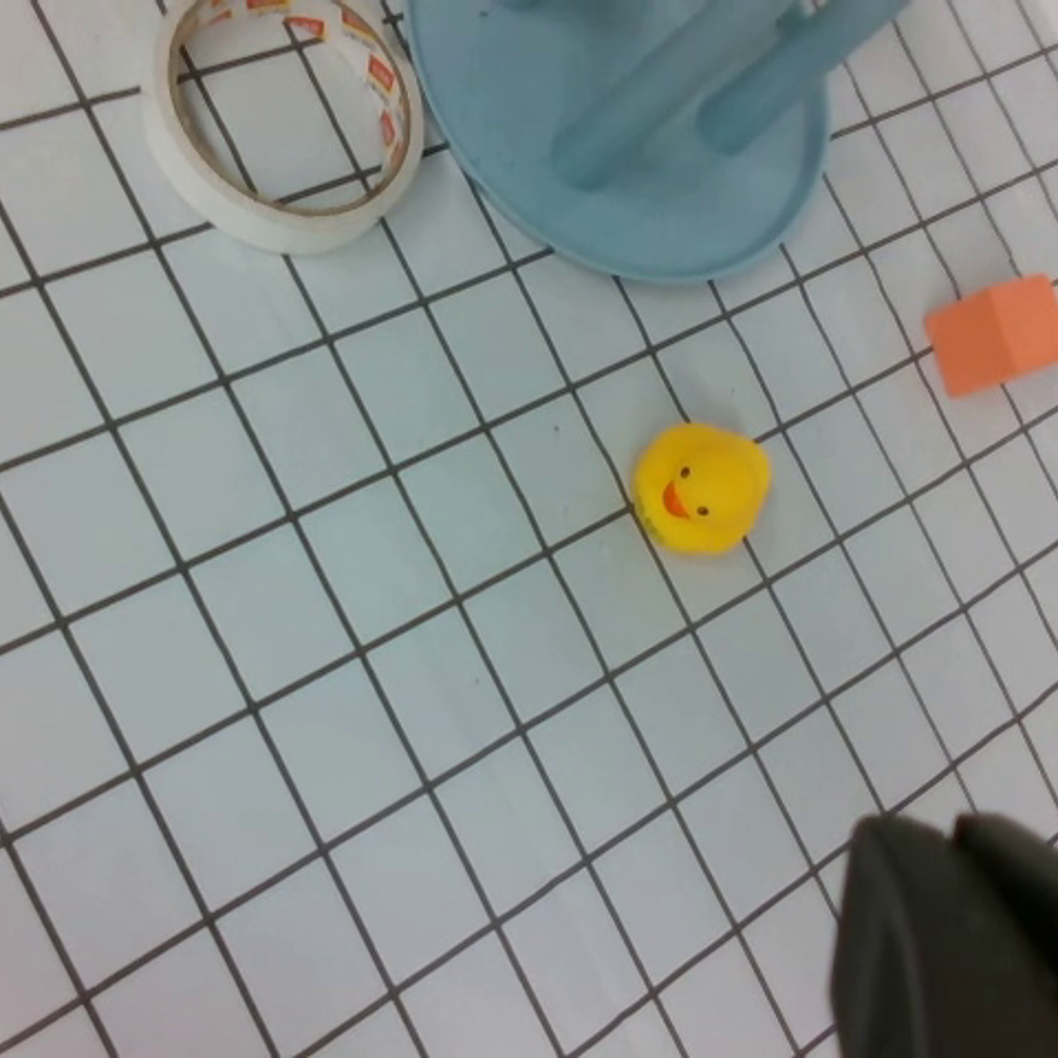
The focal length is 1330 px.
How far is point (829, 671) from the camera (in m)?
0.504
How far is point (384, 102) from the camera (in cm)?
46.5
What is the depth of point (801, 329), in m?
0.530
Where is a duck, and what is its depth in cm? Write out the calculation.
Position in the image: (699, 490)
Endpoints: (633, 464), (757, 514)
Size in pixels = √((757 - 633)² + (514 - 464)²) = 134 px
True size ≈ 4.6 cm
Depth = focal length × true size / size in pixels = 1330 × 4.6 / 134 = 45.7 cm
